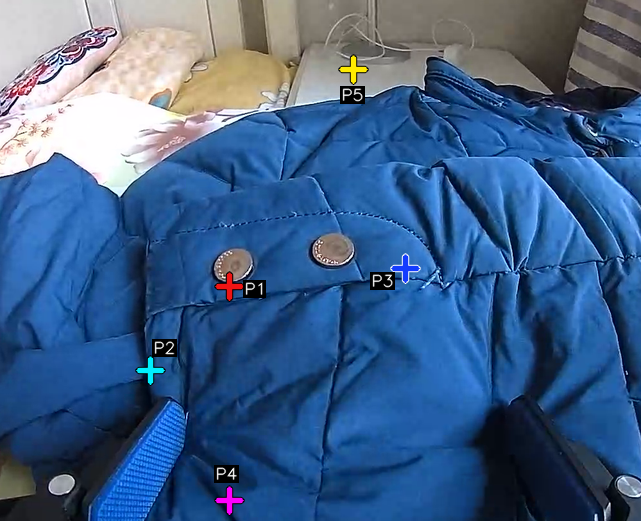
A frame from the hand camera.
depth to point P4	3.6 inches
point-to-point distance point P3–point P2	3.5 inches
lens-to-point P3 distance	4.9 inches
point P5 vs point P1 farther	Point P5
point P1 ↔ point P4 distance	2.6 inches
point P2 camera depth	4.5 inches
